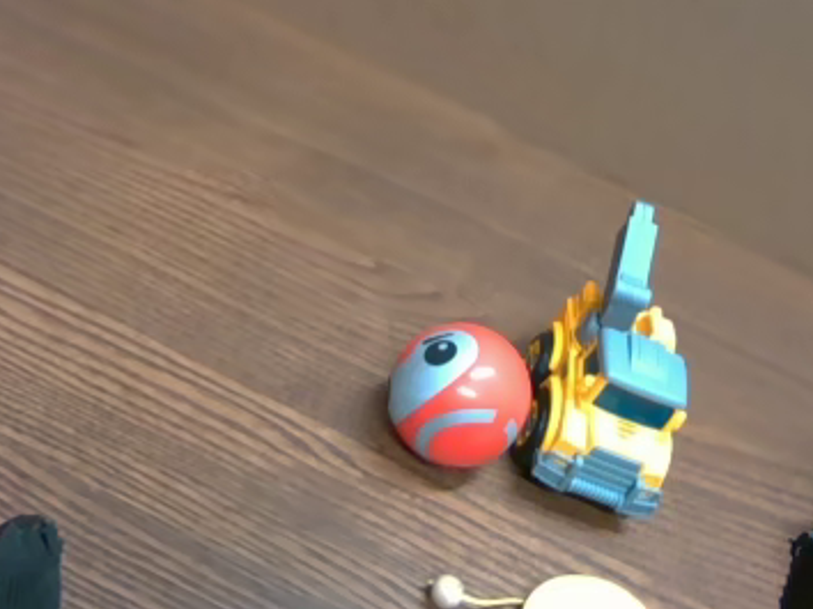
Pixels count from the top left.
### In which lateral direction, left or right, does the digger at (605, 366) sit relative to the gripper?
right

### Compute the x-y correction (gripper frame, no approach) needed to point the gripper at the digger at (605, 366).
right by 2.8 in / down by 3.5 in

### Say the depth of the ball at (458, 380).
about 11.1 in

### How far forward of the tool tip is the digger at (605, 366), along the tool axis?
about 7.4 in

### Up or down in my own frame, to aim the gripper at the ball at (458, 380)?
down

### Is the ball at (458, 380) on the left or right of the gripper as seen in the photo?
right

